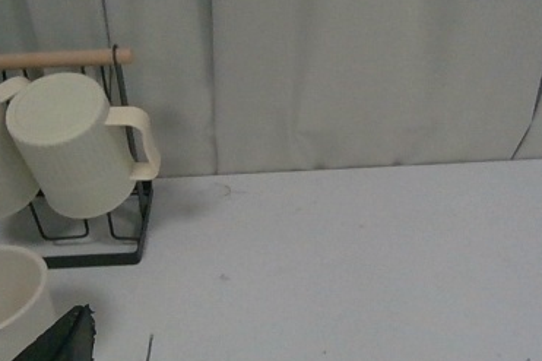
<question>How far am I from the cup near (63, 123), measured at the fingertips?</question>
<answer>around 36.0 cm</answer>
